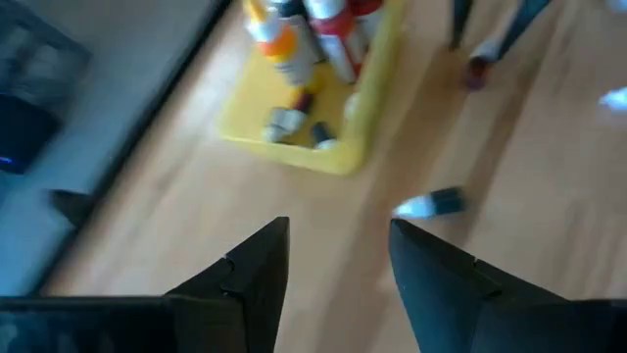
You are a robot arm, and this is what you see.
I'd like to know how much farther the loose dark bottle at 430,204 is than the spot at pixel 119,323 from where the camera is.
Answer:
approx. 8.4 in
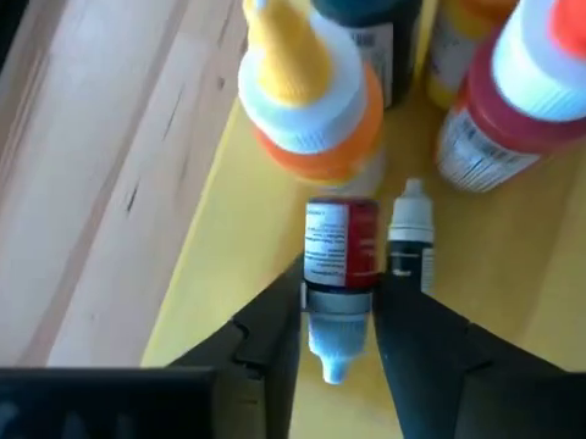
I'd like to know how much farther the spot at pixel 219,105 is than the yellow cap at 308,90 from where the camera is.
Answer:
approx. 4.4 in
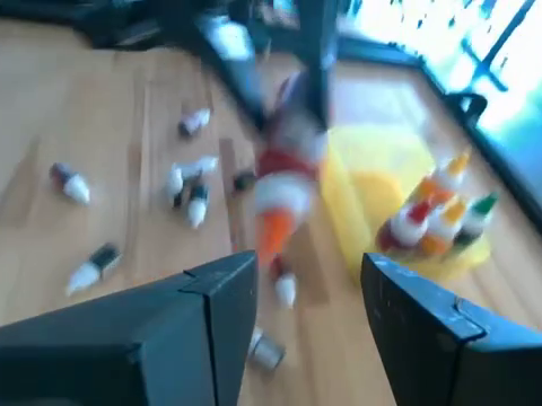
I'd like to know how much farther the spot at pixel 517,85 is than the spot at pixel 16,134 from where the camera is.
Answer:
approx. 98.2 in
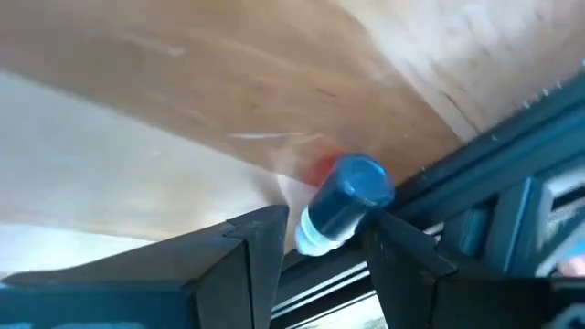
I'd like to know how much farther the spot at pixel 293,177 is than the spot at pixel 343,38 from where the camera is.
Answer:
approx. 1.5 in
